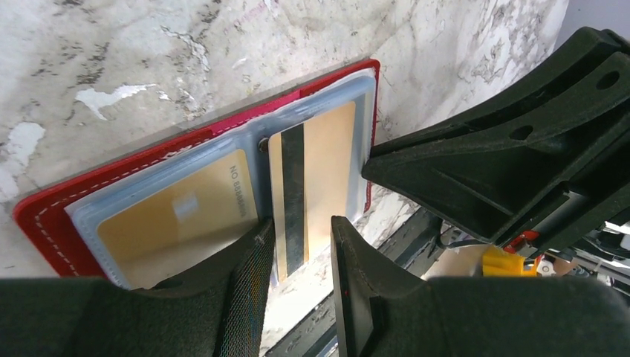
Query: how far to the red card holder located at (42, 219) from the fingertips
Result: 3.6in
